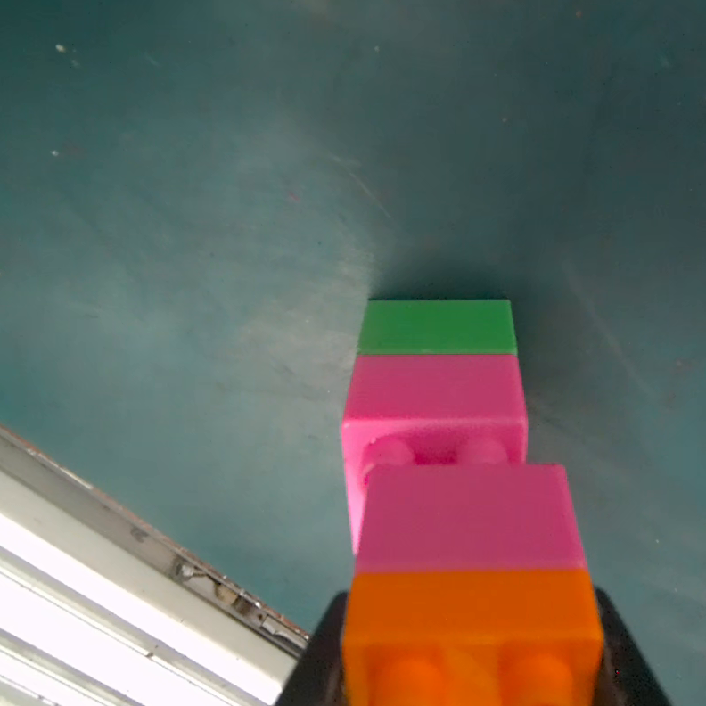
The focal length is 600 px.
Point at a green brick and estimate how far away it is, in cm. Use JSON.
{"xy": [439, 325], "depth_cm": 12.5}
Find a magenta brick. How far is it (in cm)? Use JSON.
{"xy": [468, 519], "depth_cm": 8.2}
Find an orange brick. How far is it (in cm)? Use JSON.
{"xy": [468, 624], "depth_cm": 6.9}
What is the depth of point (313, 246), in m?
0.132
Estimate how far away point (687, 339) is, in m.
0.142
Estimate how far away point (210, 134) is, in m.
0.120
